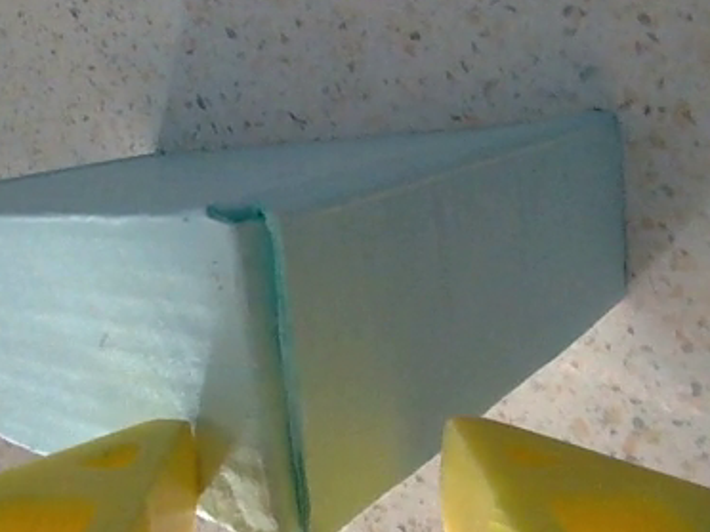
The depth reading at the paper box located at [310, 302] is eight centimetres.
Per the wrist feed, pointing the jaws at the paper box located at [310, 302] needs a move up.
